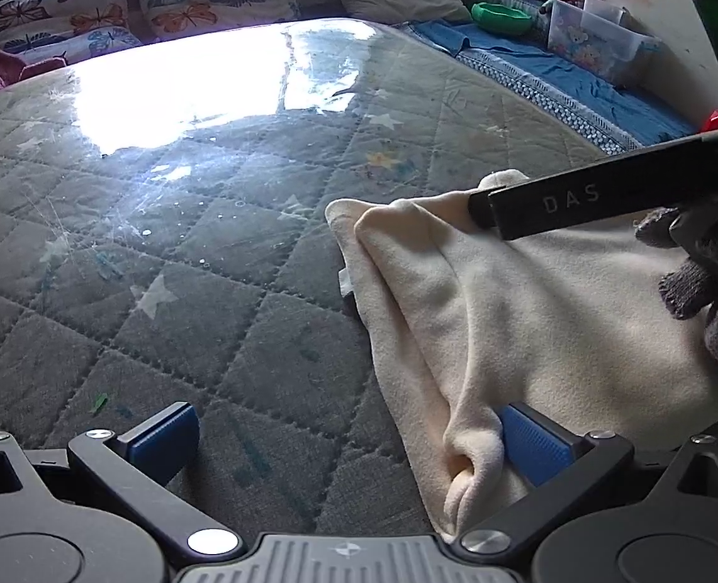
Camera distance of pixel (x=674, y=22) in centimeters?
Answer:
approximately 137.0 centimetres
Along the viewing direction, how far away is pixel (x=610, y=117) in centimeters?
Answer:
approximately 128.3 centimetres
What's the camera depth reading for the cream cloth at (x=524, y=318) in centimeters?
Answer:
approximately 18.2 centimetres
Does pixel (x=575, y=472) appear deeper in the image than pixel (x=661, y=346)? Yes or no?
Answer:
no
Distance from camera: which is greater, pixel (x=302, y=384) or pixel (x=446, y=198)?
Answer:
pixel (x=446, y=198)
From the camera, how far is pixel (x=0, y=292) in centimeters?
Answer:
approximately 18.3 centimetres
